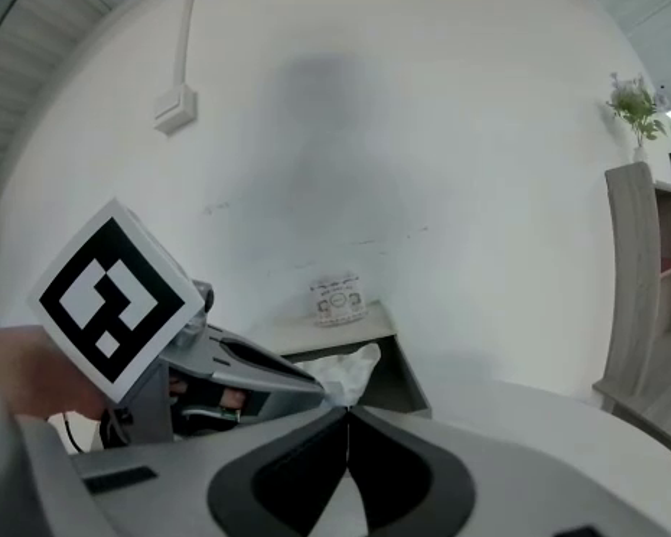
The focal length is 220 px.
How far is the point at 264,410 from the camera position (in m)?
0.12

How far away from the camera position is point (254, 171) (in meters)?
0.39

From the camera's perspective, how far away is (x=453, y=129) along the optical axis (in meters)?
0.35

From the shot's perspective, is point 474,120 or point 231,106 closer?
point 474,120

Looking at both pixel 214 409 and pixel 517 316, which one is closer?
pixel 214 409

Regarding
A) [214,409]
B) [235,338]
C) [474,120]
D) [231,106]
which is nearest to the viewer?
[214,409]

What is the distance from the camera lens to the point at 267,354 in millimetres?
178

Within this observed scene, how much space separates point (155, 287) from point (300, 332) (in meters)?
0.24

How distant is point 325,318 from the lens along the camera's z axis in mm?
295

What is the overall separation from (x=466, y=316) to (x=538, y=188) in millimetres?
316

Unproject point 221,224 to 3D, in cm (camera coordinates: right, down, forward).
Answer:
(-21.9, -8.8, 39.8)

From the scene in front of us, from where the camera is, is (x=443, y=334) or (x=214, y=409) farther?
(x=443, y=334)

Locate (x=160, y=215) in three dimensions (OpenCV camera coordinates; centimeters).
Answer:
(-38.1, -12.4, 41.0)

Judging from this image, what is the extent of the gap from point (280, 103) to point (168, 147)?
27.0 centimetres

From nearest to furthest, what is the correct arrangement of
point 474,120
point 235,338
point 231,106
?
point 235,338 → point 474,120 → point 231,106

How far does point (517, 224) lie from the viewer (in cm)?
35.2

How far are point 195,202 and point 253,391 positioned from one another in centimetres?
42.4

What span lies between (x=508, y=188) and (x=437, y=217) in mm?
169

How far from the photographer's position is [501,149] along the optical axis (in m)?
0.35

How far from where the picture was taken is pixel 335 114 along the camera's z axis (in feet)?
1.21

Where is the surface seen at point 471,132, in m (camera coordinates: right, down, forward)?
(0.256, -0.271, 0.350)

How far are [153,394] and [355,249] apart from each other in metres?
0.34

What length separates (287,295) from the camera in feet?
1.30
